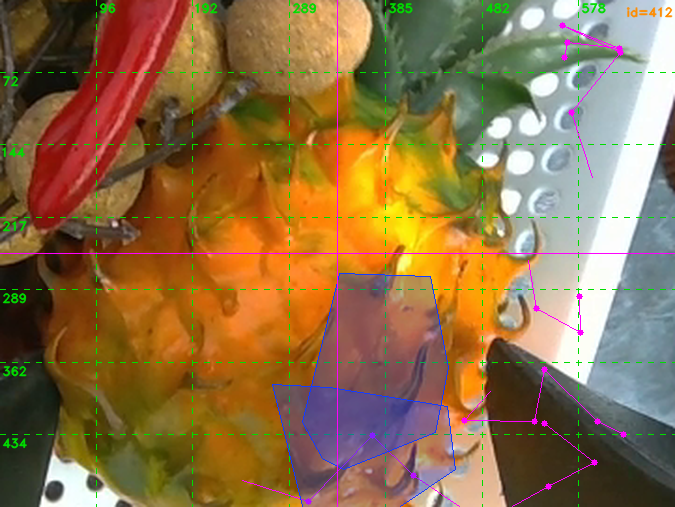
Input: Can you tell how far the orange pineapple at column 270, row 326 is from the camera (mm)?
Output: 124
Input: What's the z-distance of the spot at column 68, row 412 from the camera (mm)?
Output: 138
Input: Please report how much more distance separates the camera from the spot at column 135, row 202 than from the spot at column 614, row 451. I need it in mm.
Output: 36
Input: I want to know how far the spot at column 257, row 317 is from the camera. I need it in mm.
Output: 124
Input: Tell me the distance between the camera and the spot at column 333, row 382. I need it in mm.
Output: 127
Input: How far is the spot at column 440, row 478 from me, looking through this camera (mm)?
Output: 176
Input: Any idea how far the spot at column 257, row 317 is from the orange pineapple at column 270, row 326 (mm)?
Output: 3
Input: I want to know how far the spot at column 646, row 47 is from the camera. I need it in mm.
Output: 178
